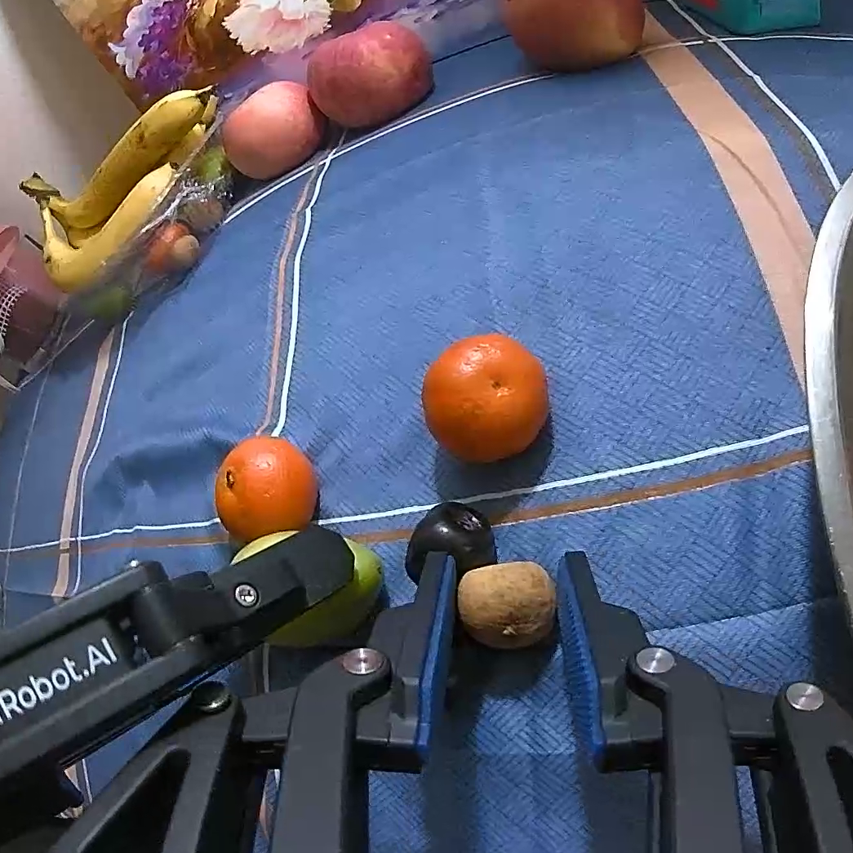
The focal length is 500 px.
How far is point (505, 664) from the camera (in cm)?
13.3
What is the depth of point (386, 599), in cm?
15.3
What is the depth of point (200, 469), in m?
0.208
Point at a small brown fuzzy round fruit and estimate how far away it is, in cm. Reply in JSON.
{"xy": [504, 601], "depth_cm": 12.0}
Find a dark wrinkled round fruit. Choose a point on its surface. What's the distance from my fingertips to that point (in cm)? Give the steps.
Where the fingertips would meet: at (504, 576), depth ≈ 12.9 cm
Dark wrinkled round fruit: at (450, 527), depth ≈ 13.3 cm
Forward = object depth - fingertip depth = 13.3 - 12.9 = 0.4 cm
Right of the fingertips ≈ -1.4 cm
Down from the fingertips ≈ -1.2 cm
Distance = √(forward² + right² + down²) = √(0.4² + (-1.4)² + (-1.2)²) = 1.9 cm
